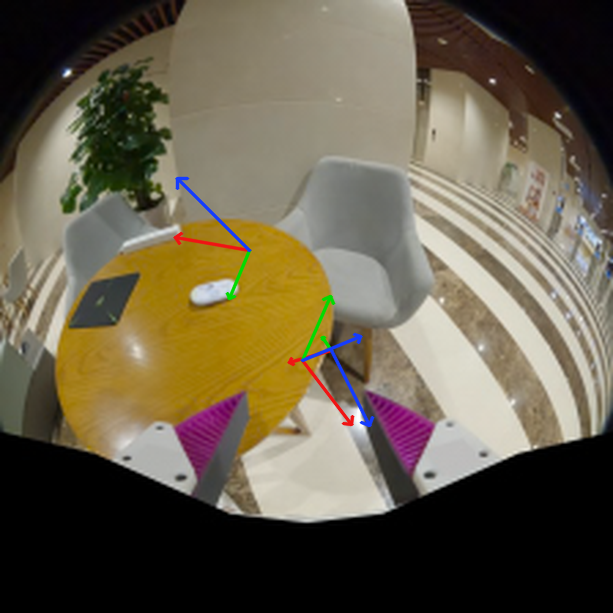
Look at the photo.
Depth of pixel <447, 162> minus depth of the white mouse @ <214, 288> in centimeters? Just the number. 448.3
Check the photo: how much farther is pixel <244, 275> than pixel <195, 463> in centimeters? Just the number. 48.7
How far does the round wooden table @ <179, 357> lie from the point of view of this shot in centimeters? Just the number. 39.8
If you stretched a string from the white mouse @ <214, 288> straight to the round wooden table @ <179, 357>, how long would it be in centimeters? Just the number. 17.1
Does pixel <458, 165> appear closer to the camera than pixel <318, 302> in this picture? no
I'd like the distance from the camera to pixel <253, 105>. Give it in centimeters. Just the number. 81.2
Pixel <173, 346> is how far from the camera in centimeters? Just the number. 41.4
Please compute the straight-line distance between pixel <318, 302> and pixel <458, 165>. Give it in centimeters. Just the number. 712.8
